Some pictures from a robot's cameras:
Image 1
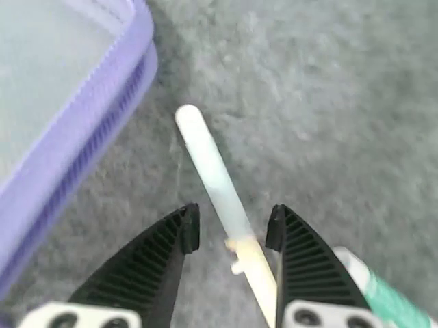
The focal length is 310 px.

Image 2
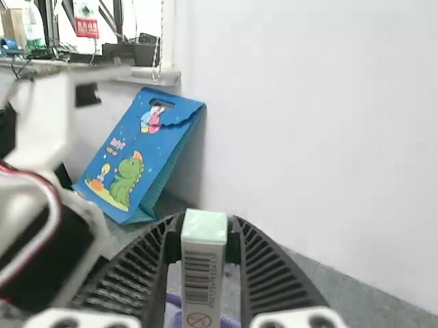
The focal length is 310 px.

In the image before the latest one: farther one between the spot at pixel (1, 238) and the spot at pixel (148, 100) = the spot at pixel (148, 100)
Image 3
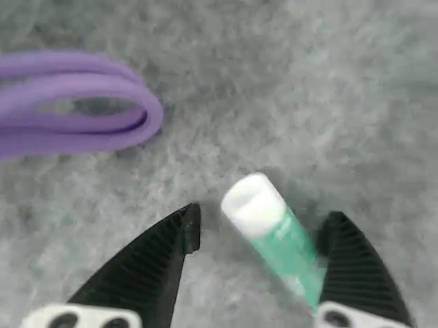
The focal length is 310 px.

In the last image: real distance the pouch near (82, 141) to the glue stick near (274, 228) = 6.9 cm
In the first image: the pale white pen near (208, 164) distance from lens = 13.4 cm
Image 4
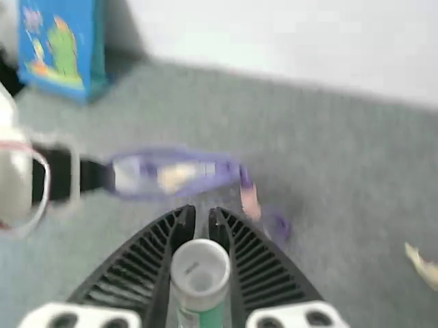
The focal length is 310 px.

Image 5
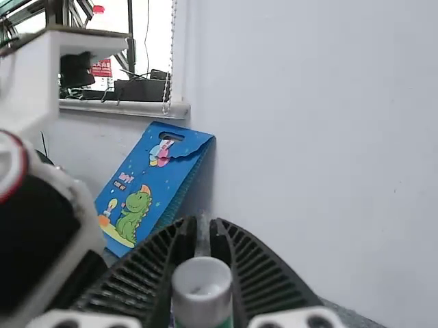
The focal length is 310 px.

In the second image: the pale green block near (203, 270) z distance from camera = 12.3 cm
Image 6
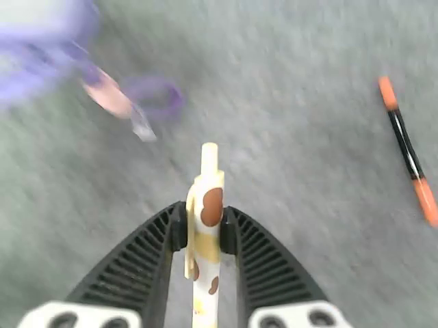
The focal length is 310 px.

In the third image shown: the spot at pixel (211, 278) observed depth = 13.4 cm
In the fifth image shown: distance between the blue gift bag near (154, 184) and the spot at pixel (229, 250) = 48.7 cm
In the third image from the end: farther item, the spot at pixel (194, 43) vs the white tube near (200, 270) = the spot at pixel (194, 43)
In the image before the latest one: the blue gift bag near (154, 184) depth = 57.5 cm
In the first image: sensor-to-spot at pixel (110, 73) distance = 9.8 cm
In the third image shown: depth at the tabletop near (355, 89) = 11.0 cm
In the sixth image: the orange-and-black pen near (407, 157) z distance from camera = 29.6 cm
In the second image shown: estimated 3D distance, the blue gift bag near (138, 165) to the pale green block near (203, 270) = 49.0 cm
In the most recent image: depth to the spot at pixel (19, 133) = 29.2 cm
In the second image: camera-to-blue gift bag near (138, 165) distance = 58.5 cm
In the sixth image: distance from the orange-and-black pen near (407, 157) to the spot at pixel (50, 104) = 34.3 cm
